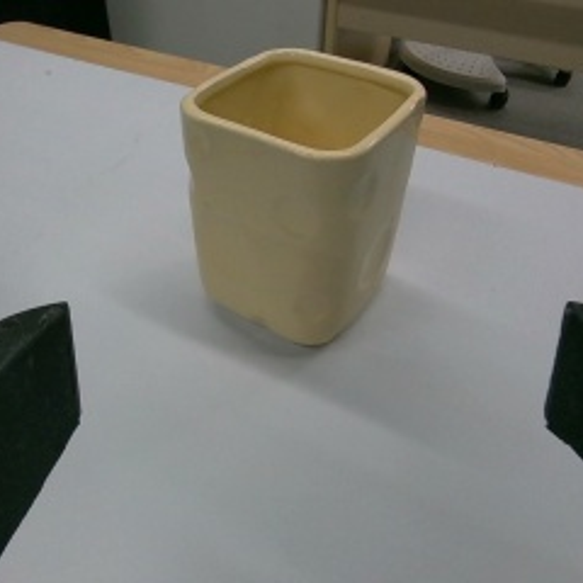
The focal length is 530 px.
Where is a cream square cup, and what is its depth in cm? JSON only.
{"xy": [302, 193], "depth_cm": 19.0}
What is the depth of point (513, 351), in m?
0.26
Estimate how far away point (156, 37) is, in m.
1.66
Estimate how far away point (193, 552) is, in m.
0.19
